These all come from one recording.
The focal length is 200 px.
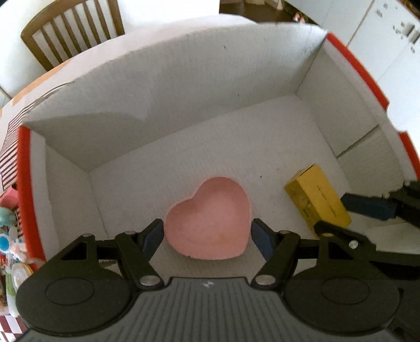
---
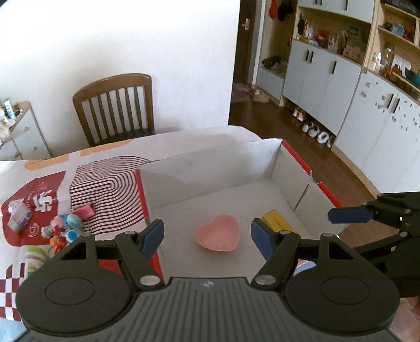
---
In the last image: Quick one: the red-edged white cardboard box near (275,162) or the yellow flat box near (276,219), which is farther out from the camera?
The red-edged white cardboard box is further away.
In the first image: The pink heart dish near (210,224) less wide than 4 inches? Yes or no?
Yes.
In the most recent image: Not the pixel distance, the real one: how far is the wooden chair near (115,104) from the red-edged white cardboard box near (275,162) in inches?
I'd say 37.9 inches.
